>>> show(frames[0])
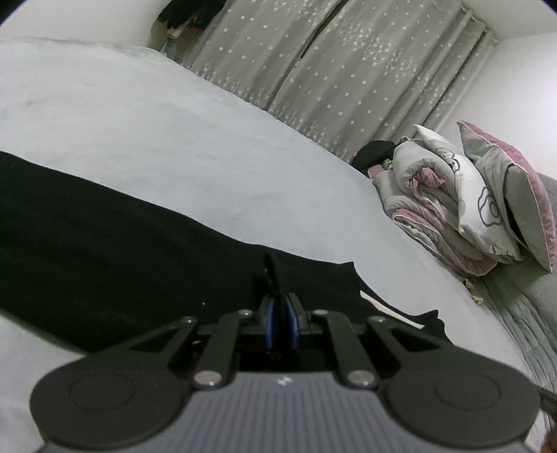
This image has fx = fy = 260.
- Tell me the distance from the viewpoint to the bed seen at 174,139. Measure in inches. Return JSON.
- {"value_in": 12.4}
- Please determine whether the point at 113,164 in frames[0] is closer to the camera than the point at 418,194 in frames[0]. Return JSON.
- {"value": true}
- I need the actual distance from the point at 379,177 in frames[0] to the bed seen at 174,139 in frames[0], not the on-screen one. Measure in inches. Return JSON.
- {"value_in": 40.4}
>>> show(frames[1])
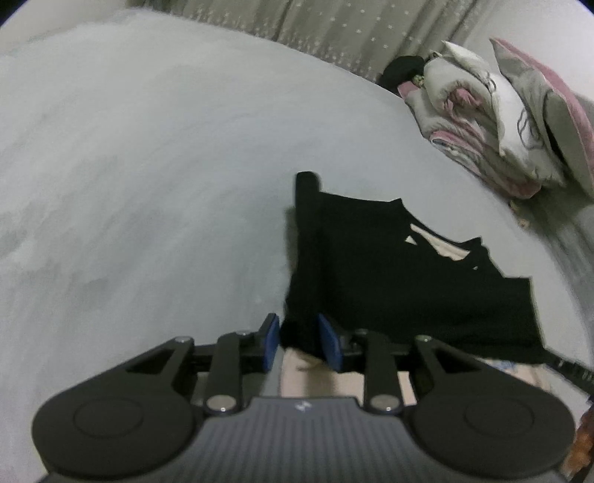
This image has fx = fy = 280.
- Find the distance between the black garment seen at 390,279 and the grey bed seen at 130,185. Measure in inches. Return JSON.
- {"value_in": 8.7}
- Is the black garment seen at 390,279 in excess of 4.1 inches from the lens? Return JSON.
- {"value": true}
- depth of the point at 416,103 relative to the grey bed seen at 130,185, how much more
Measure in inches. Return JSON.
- {"value_in": 28.6}
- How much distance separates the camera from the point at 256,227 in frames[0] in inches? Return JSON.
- {"value_in": 10.2}
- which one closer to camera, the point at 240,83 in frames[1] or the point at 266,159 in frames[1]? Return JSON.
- {"value": "point at 266,159 in frames[1]"}
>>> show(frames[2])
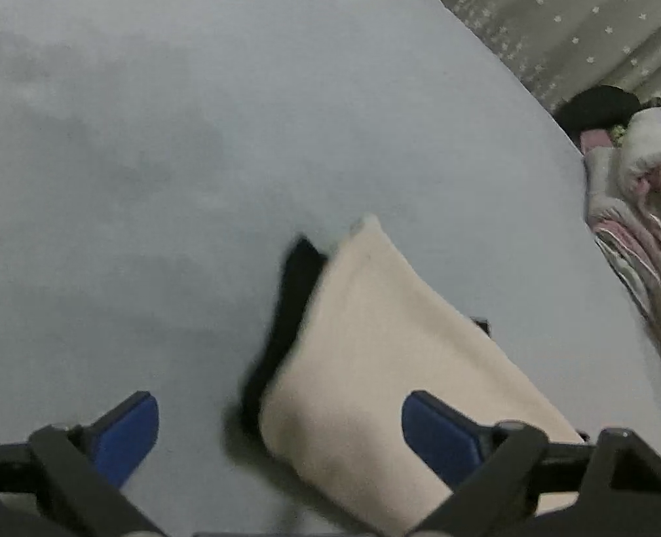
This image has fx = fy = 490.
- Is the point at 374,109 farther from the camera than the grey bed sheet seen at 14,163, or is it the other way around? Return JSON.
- {"value": "point at 374,109"}
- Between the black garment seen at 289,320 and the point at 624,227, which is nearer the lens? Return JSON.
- {"value": "black garment seen at 289,320"}
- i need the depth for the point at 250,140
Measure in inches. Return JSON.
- {"value_in": 12.1}
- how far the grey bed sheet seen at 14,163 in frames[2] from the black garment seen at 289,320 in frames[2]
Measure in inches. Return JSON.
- {"value_in": 6.2}
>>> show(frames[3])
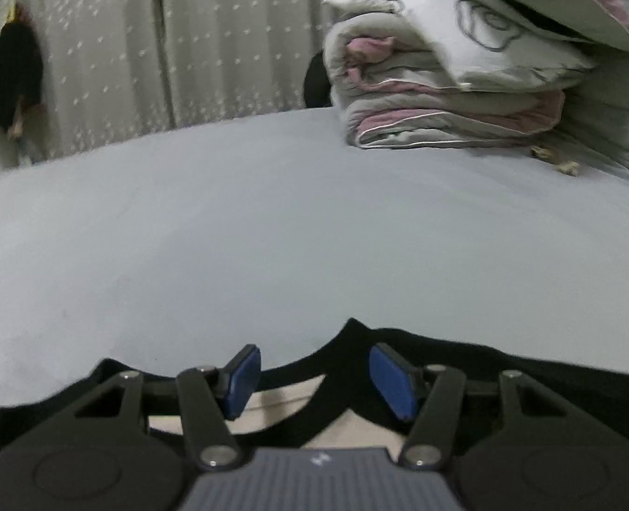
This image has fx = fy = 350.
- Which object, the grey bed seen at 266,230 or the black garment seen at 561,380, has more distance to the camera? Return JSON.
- {"value": "grey bed"}
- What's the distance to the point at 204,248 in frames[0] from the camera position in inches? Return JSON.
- {"value_in": 6.9}
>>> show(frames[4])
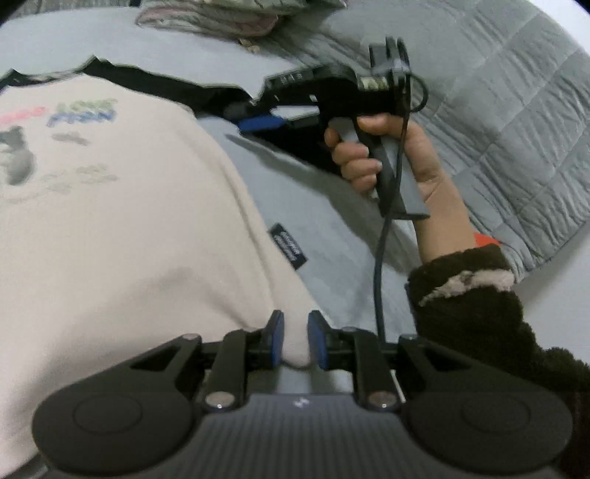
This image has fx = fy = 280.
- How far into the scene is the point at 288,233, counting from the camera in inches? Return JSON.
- {"value_in": 9.5}
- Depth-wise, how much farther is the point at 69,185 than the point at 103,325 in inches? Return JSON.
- {"value_in": 1.4}
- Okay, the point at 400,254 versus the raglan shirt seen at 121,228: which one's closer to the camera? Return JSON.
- {"value": "raglan shirt seen at 121,228"}
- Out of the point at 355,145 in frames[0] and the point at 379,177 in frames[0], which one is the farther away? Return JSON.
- {"value": "point at 355,145 in frames[0]"}
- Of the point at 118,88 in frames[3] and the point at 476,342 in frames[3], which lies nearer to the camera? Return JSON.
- {"value": "point at 476,342 in frames[3]"}
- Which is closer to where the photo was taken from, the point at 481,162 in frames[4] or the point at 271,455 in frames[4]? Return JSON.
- {"value": "point at 271,455 in frames[4]"}
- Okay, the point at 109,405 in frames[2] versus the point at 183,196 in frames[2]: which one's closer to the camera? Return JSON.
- {"value": "point at 109,405 in frames[2]"}
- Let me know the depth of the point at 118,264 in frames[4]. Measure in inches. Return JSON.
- {"value_in": 5.2}
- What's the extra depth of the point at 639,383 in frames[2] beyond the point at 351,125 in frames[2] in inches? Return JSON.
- {"value_in": 8.1}
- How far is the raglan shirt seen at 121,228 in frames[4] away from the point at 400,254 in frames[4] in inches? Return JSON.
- {"value_in": 11.0}
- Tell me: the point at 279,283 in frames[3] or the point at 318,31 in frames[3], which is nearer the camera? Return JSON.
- {"value": "point at 279,283 in frames[3]"}
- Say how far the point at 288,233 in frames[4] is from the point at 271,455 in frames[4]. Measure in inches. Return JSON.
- {"value_in": 8.1}
